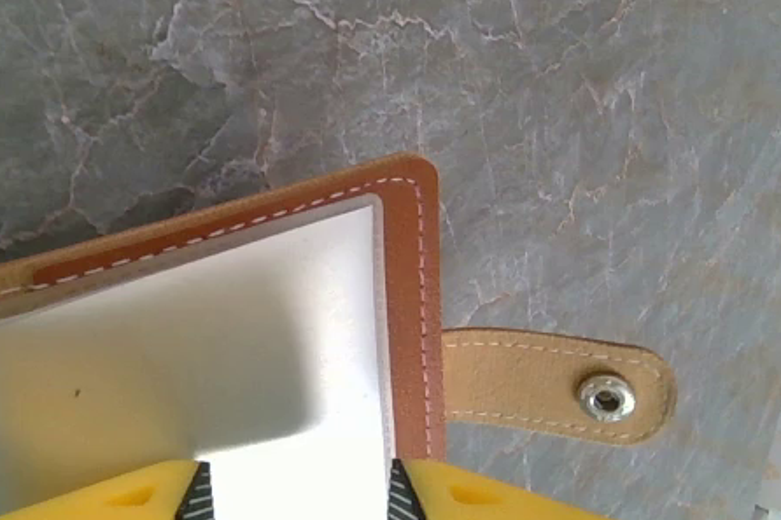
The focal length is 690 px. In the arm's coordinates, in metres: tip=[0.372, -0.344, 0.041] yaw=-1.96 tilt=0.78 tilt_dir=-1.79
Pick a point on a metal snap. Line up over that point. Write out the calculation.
Metal snap: pixel (608, 398)
Going straight down, the gripper lands at: (267, 469)
Error right in the picture ~ 0.078 m
Error up in the picture ~ -0.017 m, after correcting for the viewing angle (in raw pixels, the point is above the landing spot)
Picture right, in the arm's axes = (cos(yaw), sin(yaw)) = (cos(-1.96), sin(-1.96)) = (-0.379, -0.925)
Picture up, in the arm's axes = (-sin(yaw), cos(yaw)) = (0.925, -0.379)
Move = error right * picture right + error up * picture up = 0.078 * (-0.379, -0.925) + (-0.017) * (0.925, -0.379) = (-0.045, -0.066) m
Goal = tip + move = (0.372, -0.344) + (-0.045, -0.066) = (0.327, -0.410) m
Length of the move = sqrt((-0.045)**2 + (-0.066)**2) = 0.080 m
Lined up already (within 0.02 m)? 0.080 >= 0.02, so no
